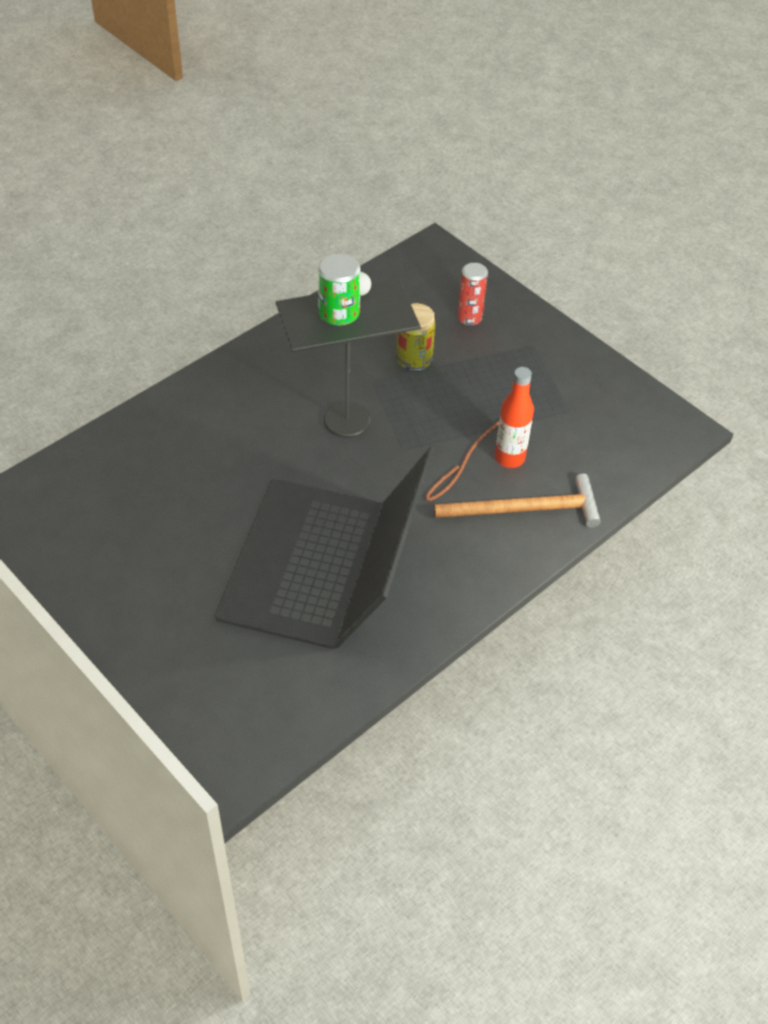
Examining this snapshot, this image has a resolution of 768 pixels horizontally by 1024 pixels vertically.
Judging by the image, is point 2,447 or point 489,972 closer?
point 489,972

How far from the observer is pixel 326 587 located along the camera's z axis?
2.262 metres

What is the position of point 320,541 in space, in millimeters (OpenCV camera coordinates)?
(-117, 54, 2325)

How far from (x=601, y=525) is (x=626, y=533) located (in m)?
0.945

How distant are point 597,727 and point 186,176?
2328mm

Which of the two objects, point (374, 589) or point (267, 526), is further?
point (267, 526)

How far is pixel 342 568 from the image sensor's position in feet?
7.509

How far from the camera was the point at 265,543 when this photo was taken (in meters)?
2.320

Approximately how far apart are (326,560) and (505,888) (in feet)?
2.937

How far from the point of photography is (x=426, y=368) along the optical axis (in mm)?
2627

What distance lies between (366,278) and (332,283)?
12.3cm

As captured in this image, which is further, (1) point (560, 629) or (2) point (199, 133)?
(2) point (199, 133)

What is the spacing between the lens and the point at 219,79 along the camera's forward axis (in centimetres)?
452.5

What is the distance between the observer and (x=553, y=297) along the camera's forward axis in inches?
151.86

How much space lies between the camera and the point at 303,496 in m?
2.391

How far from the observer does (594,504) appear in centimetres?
238.3

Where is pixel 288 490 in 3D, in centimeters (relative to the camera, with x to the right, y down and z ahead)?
(-18.1, -4.1, 239.9)
